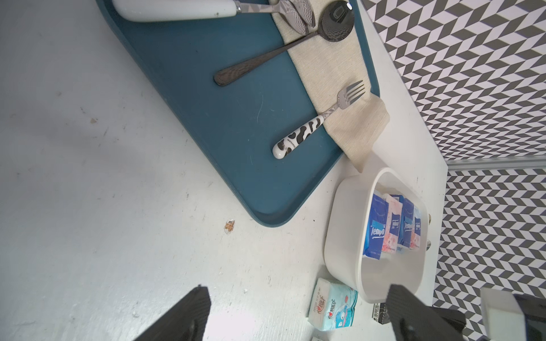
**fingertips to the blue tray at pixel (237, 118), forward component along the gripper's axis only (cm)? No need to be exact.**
13 cm.

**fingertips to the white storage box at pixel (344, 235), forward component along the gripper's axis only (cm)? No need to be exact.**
13 cm.

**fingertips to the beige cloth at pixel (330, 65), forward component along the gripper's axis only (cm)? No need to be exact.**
23 cm.

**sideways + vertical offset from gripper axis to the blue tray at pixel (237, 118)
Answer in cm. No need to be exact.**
Left: 5 cm, up: 5 cm.

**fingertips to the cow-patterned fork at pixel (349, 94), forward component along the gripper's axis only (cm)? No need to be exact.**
24 cm.

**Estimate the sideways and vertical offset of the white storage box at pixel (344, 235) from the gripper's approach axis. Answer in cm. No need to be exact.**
Right: 8 cm, down: 8 cm.

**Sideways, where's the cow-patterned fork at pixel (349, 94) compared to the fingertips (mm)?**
Right: 95 mm.

